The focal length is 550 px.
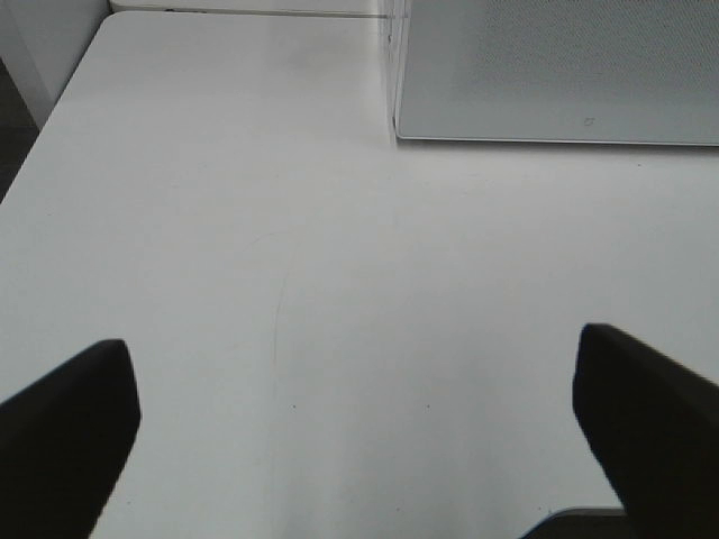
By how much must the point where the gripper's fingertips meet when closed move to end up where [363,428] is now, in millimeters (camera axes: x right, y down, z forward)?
(4, 87, 238)

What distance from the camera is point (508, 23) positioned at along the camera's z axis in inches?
17.08

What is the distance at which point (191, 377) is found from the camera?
380 mm

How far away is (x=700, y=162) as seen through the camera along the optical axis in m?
0.526

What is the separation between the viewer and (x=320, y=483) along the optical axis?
0.337 meters

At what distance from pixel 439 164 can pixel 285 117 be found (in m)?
0.165

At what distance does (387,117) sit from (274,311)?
252 millimetres

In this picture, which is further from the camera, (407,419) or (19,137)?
(19,137)

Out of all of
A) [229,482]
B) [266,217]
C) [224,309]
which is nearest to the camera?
[229,482]

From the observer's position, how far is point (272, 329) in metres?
0.405

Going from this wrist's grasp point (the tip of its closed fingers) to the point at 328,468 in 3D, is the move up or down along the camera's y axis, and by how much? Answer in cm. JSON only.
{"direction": "down", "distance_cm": 10.6}

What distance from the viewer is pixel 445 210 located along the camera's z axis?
1.587 ft

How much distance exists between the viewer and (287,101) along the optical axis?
0.580m

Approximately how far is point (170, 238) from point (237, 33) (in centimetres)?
32.1

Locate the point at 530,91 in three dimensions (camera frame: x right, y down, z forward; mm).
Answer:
(151, -134, 485)

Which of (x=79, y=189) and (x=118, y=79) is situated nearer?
(x=79, y=189)

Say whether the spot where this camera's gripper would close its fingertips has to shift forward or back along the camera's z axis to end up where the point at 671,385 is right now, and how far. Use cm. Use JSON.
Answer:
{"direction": "back", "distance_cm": 3.0}

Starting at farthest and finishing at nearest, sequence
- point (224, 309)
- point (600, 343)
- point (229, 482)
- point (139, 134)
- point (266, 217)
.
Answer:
point (139, 134) > point (266, 217) > point (224, 309) > point (229, 482) > point (600, 343)

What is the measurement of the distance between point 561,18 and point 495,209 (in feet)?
0.517

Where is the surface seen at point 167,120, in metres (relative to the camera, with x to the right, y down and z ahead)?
(-0.189, -0.124, 0.556)

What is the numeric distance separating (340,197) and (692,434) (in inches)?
16.50

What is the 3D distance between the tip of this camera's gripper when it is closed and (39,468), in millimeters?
60

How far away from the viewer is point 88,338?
39.8 cm

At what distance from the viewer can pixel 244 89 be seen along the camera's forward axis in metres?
0.592

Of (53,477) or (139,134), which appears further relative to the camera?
(139,134)

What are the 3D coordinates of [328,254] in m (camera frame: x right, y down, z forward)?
(-0.024, 0.008, 0.451)

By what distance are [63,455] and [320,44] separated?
61.7 centimetres
